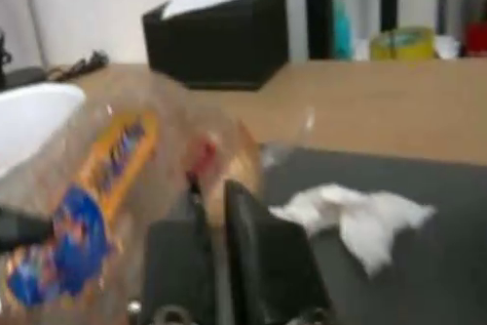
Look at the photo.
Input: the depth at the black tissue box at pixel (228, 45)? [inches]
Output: 28.2
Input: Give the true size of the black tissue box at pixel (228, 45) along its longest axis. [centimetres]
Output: 22.9
